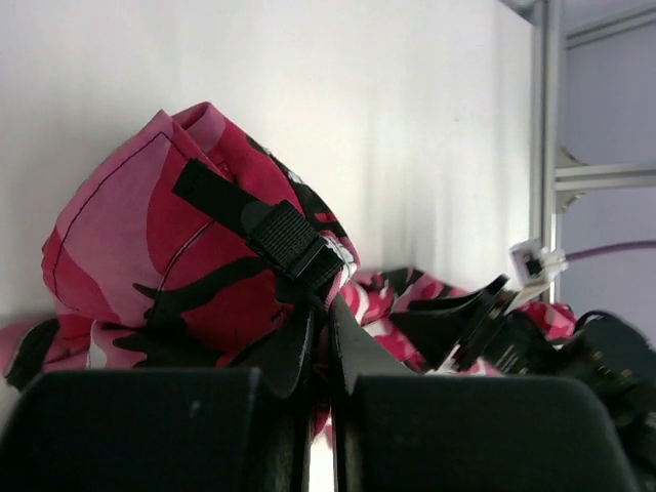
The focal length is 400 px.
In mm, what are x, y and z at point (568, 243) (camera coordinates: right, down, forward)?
(487, -10, 812)

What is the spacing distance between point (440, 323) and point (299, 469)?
37.7 cm

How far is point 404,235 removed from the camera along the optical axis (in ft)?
1.657

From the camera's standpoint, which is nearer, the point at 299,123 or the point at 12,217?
the point at 12,217

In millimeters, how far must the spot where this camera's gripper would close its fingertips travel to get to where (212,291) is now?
46

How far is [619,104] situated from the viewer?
73.2 cm

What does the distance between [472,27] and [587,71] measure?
13.88 inches

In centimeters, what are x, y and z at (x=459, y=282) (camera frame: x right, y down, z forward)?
(19.2, 5.0, 59.1)

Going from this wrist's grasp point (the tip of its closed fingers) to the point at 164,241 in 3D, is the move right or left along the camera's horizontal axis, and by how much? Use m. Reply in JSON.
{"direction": "left", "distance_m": 0.064}

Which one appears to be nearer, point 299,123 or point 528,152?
point 299,123

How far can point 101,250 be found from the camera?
0.174 meters

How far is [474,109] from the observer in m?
0.589

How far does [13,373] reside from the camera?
24.7 cm

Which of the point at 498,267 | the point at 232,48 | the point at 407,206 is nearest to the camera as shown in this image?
the point at 232,48

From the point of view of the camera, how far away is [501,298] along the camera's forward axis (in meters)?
0.403

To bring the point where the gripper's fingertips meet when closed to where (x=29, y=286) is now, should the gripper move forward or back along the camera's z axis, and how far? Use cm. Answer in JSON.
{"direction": "forward", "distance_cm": 11.7}

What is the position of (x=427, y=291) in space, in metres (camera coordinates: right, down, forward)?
(0.124, 0.054, 0.504)

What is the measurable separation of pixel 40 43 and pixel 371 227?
33.3 cm

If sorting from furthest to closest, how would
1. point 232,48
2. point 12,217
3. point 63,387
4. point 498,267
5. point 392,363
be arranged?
point 498,267, point 232,48, point 12,217, point 392,363, point 63,387

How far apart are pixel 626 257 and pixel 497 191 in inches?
12.39

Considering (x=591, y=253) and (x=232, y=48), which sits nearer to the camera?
(x=232, y=48)

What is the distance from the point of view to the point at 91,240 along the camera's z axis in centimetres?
17.4

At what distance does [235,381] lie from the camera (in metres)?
0.034

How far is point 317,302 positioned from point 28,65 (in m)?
0.270

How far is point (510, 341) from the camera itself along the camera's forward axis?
399 millimetres

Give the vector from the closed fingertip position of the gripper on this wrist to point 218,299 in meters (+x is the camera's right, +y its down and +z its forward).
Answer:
(-0.041, 0.003, 0.014)

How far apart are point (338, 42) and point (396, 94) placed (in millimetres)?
98
